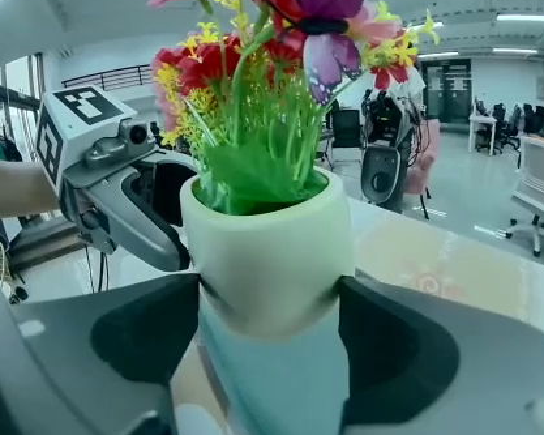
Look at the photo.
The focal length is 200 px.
closer to viewer the spot at 348,144 vs the pot at 266,247:
pot at 266,247
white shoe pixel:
white shoe not found
